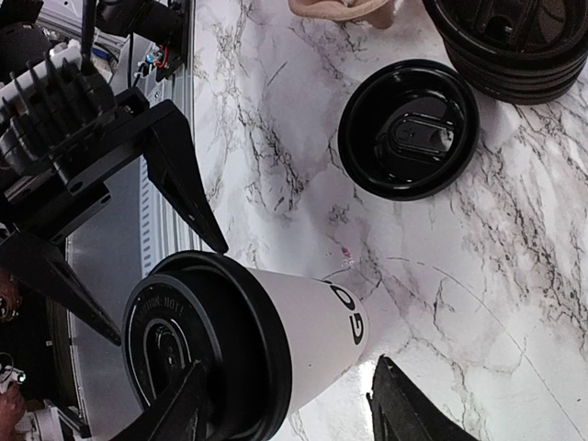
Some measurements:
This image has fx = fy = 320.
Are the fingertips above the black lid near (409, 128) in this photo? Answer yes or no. no
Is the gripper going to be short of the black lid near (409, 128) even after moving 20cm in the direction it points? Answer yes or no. no
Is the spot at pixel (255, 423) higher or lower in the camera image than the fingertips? lower
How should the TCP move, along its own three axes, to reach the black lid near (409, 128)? 7.6cm to the right, 5.8cm up, 12.6cm forward
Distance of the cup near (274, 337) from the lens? 9.9cm
